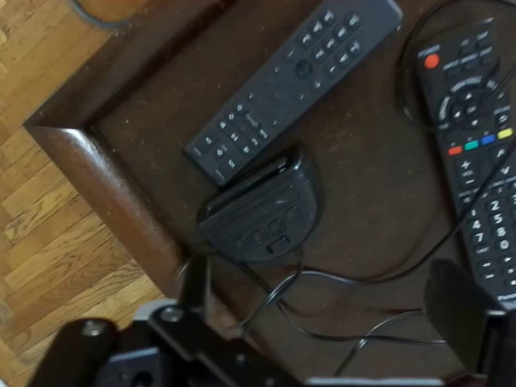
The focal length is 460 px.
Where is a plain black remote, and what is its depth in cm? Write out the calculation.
Pixel: (293, 88)
Edges: (270, 56), (313, 104)
Span in pixels = sqrt((313 - 270)**2 + (104 - 56)**2) = 64 px
Actual span ~ 4.5 cm
Distance from the camera = focal length * actual span / span in pixels = 460 * 4.5 / 64 = 32.3 cm
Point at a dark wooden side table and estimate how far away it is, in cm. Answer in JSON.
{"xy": [122, 205], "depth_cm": 37.8}
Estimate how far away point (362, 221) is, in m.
0.373
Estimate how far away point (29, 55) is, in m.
1.063
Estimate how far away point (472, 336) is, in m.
0.132
